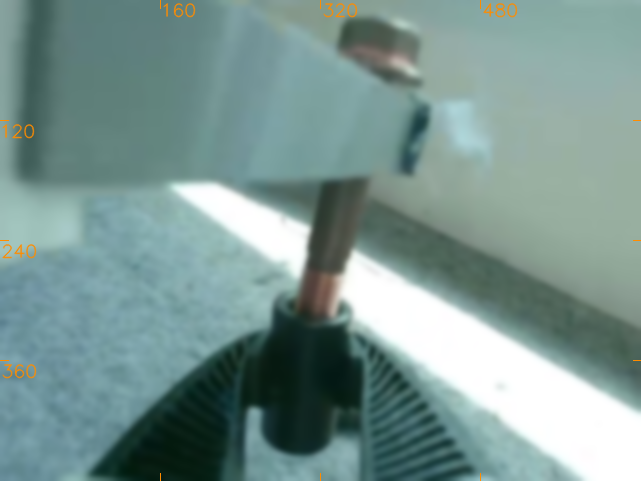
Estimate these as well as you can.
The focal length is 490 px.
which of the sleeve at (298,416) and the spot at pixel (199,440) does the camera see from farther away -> The sleeve at (298,416)
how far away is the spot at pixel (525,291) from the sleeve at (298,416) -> Around 37.4 centimeters
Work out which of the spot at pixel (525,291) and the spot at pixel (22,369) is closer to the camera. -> The spot at pixel (22,369)
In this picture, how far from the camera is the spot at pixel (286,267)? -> Around 40.5 centimeters
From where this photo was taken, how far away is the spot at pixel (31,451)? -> Around 22.7 centimeters
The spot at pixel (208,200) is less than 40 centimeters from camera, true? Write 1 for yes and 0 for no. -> 0
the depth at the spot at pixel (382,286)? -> Around 40.5 centimeters
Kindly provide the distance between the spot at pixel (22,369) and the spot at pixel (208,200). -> Around 25.3 centimeters
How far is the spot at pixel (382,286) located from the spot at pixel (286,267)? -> Around 8.2 centimeters
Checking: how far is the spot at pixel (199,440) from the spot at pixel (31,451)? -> Around 19.1 centimeters
